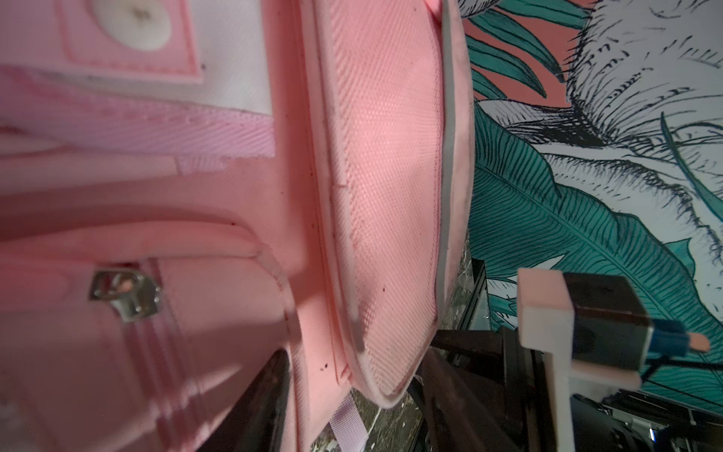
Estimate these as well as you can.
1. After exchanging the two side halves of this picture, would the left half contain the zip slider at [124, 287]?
No.
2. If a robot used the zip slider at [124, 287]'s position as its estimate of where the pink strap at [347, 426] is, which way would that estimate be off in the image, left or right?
Left.
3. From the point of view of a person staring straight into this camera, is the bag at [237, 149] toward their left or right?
Right.
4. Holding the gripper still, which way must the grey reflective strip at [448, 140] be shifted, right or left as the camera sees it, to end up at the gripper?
Left.
